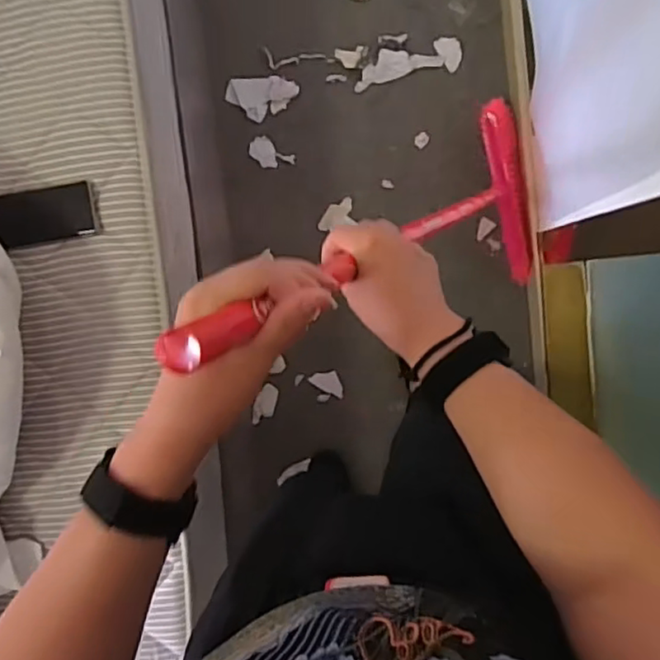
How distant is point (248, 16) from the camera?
1.233 m

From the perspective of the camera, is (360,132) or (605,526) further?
(360,132)

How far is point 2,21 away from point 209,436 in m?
0.826

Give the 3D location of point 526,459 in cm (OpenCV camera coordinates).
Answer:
(12.0, 7.9, 37.8)

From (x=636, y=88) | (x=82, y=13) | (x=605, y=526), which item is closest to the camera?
(x=605, y=526)

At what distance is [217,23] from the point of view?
1.231 meters

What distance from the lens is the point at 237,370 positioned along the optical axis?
33.0 cm

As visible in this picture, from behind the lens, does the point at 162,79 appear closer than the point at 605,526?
No

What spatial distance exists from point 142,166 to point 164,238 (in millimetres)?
104

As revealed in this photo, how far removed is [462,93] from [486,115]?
0.134m

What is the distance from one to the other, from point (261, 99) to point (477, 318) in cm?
62.1

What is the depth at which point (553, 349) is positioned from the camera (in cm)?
117.2

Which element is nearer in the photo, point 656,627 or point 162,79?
point 656,627

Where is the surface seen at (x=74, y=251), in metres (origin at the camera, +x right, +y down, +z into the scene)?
(-0.372, -0.115, 0.889)

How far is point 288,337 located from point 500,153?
91.7cm

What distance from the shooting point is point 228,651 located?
33.0 cm

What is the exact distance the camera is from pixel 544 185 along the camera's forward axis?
1095 millimetres

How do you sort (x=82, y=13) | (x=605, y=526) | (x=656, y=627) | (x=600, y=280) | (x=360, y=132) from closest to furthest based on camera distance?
(x=656, y=627) < (x=605, y=526) < (x=82, y=13) < (x=600, y=280) < (x=360, y=132)

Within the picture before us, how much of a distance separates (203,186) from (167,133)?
0.158 metres

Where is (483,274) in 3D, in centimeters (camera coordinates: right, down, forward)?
(30.2, -11.1, 122.2)

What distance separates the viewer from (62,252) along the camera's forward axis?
2.935 ft

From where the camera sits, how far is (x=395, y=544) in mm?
881

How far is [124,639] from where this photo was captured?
0.343 meters
